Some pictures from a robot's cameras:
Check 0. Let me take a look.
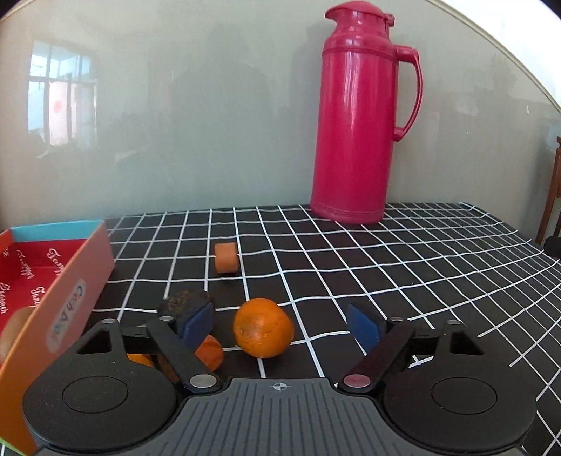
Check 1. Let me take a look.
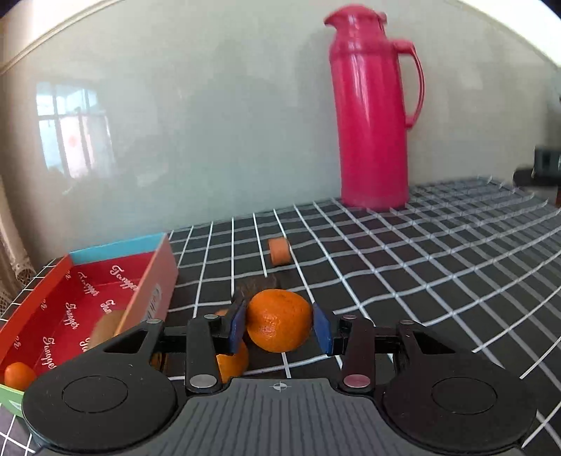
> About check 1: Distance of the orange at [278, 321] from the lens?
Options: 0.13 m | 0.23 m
0.13 m
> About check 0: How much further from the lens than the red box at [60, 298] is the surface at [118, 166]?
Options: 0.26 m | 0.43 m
0.26 m
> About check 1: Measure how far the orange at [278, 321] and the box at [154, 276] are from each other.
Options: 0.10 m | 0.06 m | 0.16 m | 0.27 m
0.16 m
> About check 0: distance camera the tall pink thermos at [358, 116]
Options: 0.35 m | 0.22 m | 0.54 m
0.35 m
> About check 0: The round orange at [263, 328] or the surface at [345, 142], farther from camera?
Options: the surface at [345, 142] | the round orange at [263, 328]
the surface at [345, 142]
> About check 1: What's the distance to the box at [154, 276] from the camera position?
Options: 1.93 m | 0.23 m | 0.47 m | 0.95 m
0.23 m
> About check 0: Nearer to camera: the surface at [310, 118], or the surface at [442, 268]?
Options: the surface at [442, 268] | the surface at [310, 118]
the surface at [442, 268]
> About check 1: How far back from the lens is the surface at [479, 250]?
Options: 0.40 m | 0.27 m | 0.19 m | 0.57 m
0.27 m
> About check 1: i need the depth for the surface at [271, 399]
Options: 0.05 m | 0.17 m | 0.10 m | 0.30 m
0.05 m
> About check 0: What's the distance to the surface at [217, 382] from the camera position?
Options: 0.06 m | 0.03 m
0.06 m
